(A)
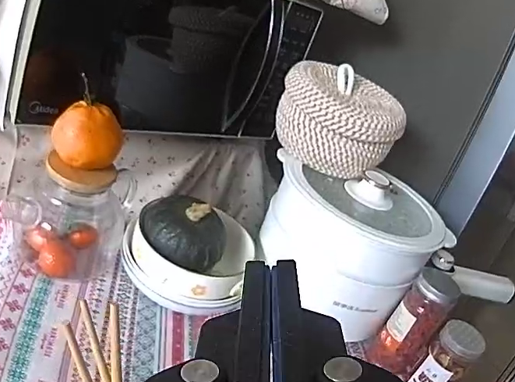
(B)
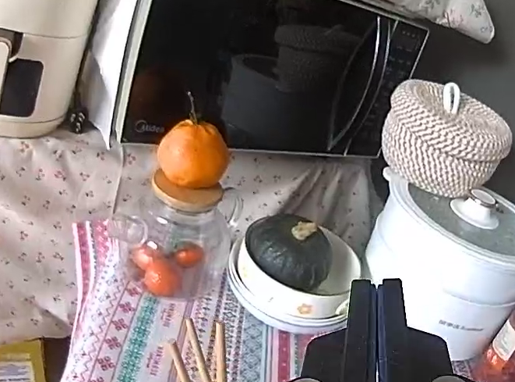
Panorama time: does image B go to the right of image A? no
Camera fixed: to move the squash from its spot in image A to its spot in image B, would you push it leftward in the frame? no
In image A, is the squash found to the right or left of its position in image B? left
